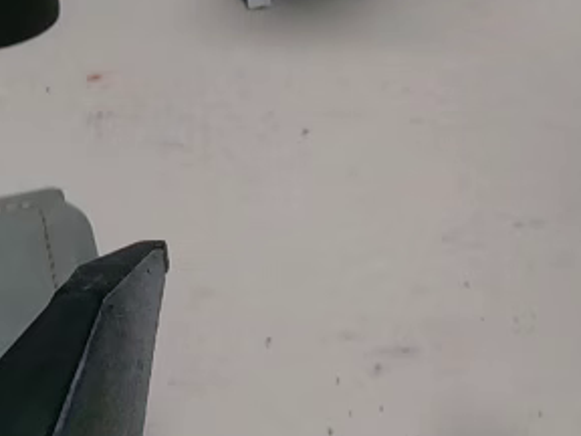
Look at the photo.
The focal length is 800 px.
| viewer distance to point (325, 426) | 172 millimetres |
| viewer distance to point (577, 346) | 186 millimetres |
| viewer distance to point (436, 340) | 190 millimetres |
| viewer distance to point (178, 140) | 265 millimetres |
